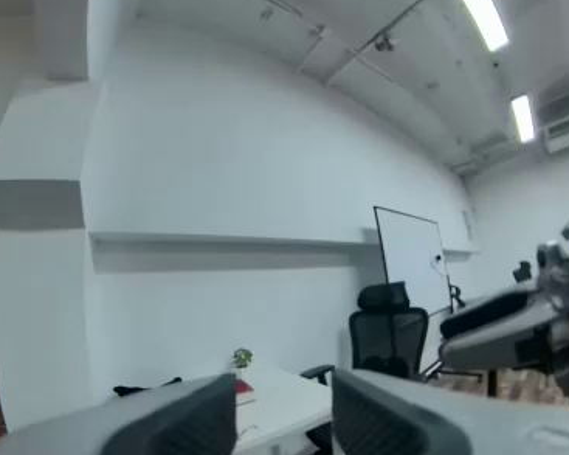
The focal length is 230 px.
Q: Where along the depth axis is point [242, 148], counting from the camera? Reply in plain English.
A: The depth is 4 feet.
Q: Compute the depth of point [234, 347] in camera coordinates. Reply in plain English.
A: Roughly 3 feet.
Q: Distance of point [82, 350] from the lens? Reply in plain English.
A: Maybe 2 feet.
Q: Quick sanity check: point [284, 201] more than 3 feet out from the camera? Yes or no?
A: Yes.
Q: Quick one: depth of point [70, 168]? Reply in plain English.
A: It's 2 feet away.
Q: So how far away from us is point [338, 246] in this picture? Reply in plain English.
A: It's about 5 feet away.
